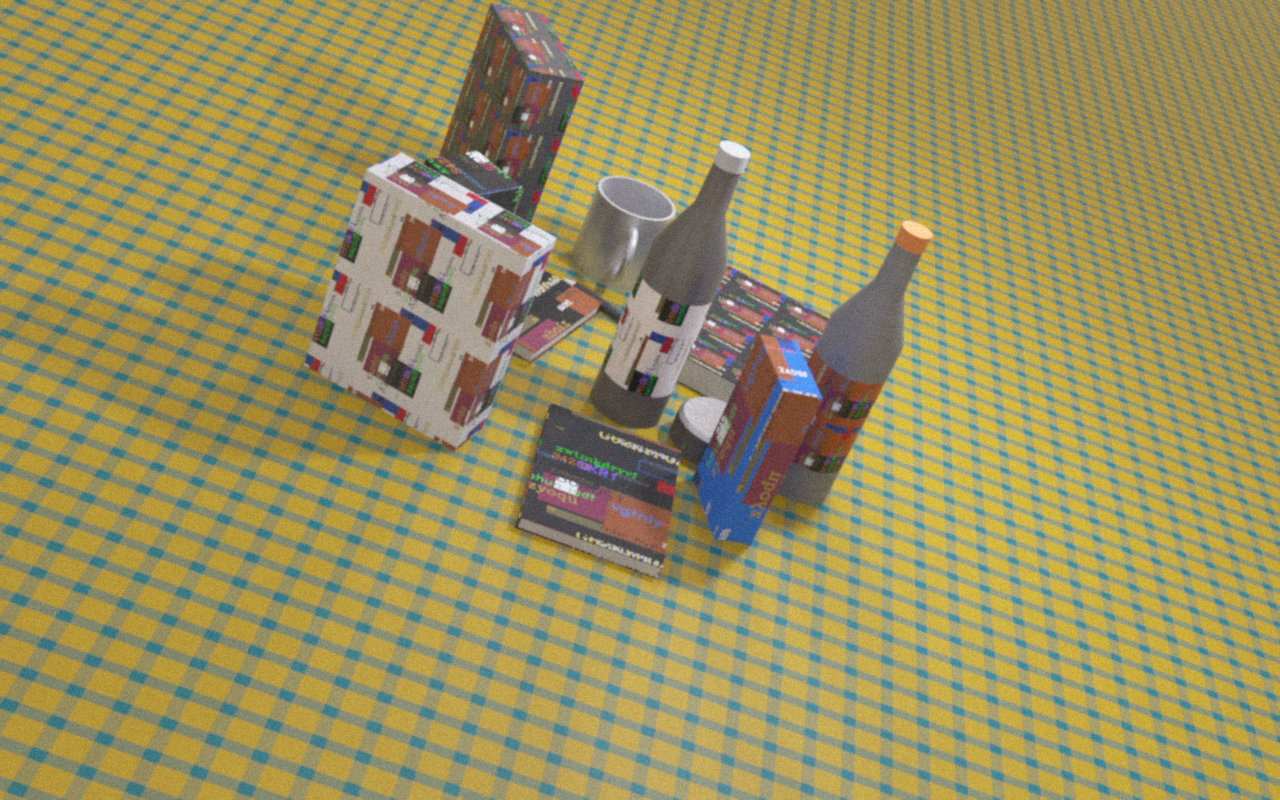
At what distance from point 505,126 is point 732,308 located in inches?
12.56

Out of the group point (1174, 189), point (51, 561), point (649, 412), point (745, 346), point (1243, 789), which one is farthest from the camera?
point (1174, 189)

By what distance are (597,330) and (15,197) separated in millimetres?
600

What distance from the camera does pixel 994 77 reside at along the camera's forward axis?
10.486ft

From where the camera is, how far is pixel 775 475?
1.769m

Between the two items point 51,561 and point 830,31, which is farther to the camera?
point 830,31

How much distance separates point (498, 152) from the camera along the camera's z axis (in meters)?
2.059

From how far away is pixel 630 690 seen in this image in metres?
1.579

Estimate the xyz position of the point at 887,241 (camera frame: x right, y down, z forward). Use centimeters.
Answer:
(32.1, -20.6, 249.8)

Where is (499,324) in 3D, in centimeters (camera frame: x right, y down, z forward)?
(-12.4, -6.6, 169.4)

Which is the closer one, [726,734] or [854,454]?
[726,734]

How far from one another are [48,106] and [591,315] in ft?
2.002

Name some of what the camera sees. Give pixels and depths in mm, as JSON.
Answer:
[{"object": "box", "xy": [427, 300], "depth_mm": 1714}]

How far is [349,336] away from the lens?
5.781 ft

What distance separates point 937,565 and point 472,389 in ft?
1.661

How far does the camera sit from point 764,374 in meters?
1.757

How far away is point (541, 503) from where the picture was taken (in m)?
1.726

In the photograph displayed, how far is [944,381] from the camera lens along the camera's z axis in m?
2.231
